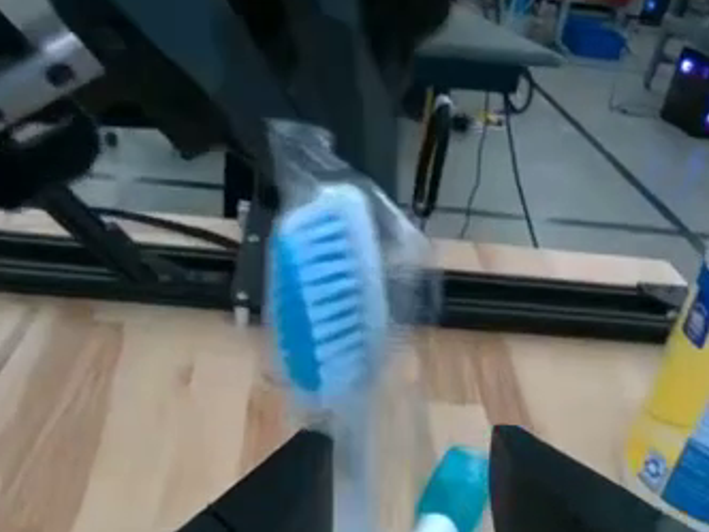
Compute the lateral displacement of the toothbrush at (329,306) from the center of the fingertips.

Left 0.5 inches.

